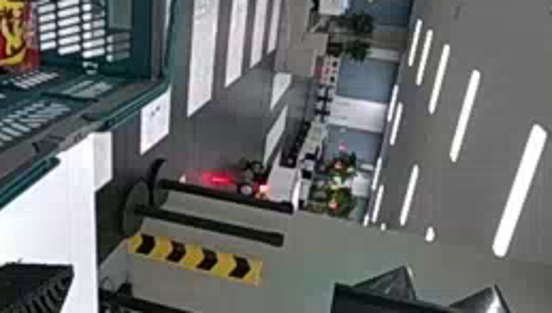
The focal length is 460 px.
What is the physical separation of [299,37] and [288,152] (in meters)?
3.748

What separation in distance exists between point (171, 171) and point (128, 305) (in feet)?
4.899

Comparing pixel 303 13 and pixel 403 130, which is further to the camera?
pixel 403 130

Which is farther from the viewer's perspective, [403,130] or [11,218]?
[403,130]

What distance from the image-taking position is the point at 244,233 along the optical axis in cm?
251.0

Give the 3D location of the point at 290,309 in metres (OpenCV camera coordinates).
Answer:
(0.077, 0.849, 2.618)

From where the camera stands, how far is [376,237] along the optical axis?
308.0 cm

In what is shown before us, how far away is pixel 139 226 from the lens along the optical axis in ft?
8.858

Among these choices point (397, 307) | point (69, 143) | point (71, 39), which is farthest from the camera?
point (397, 307)

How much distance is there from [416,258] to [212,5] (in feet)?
7.293

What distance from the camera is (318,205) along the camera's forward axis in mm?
10758

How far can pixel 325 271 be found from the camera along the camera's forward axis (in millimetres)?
2651

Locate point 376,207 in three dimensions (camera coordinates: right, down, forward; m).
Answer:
(2.635, 1.345, 12.588)

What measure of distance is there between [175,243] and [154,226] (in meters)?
0.198

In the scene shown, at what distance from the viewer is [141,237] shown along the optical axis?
2698mm

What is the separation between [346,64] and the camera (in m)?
14.500

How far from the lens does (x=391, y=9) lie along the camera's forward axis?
13567mm

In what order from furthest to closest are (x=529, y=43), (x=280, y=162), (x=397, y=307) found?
1. (x=280, y=162)
2. (x=529, y=43)
3. (x=397, y=307)

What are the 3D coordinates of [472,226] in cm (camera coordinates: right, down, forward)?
(213.3, 76.3, 524.2)

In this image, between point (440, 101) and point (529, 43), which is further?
point (440, 101)

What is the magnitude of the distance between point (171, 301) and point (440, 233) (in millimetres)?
4693

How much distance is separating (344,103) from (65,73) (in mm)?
14790

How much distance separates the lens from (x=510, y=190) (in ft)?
14.302
